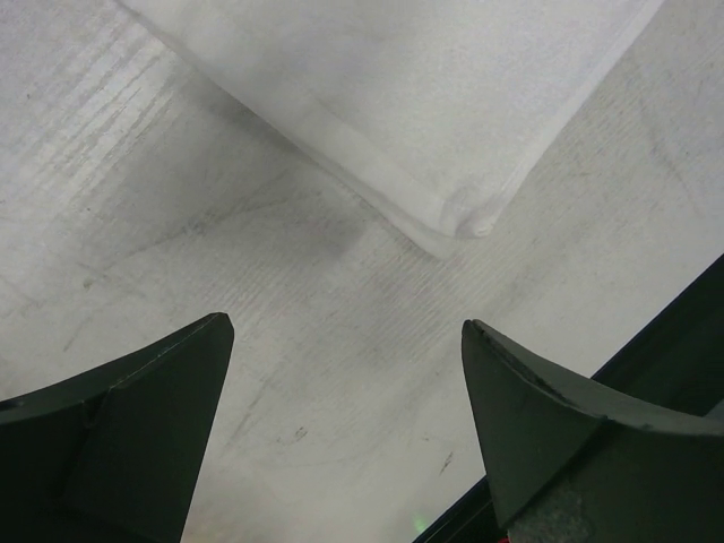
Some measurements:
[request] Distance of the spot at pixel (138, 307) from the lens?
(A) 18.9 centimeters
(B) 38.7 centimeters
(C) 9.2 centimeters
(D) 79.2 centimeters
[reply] (A) 18.9 centimeters
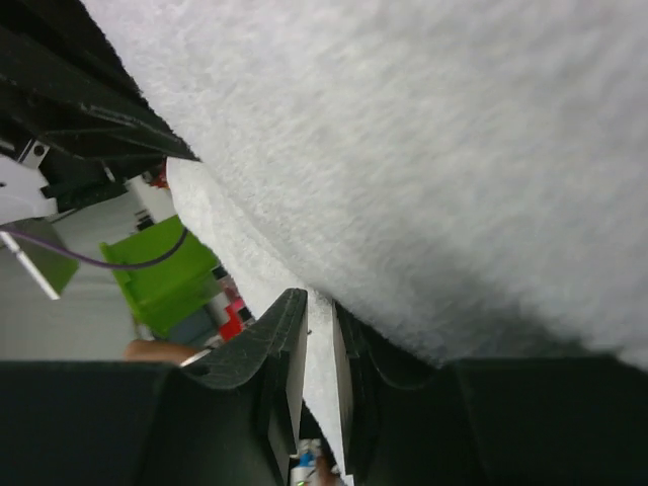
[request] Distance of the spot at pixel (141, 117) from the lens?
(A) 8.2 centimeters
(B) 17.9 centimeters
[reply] (B) 17.9 centimeters
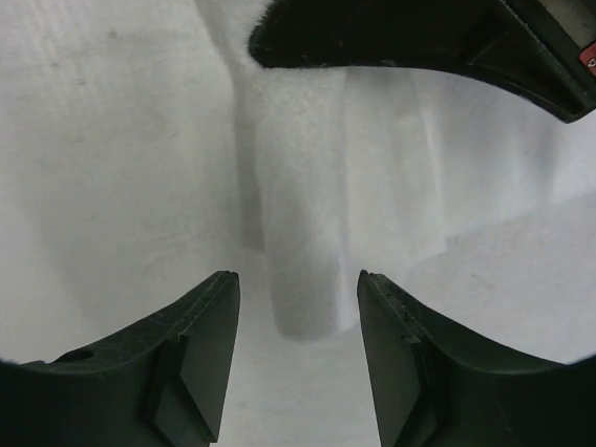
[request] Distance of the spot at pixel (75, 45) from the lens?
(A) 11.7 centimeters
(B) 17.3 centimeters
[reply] (B) 17.3 centimeters
